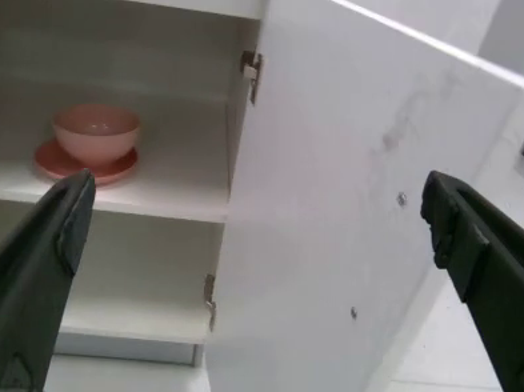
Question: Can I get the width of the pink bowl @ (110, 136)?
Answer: 0.124 m

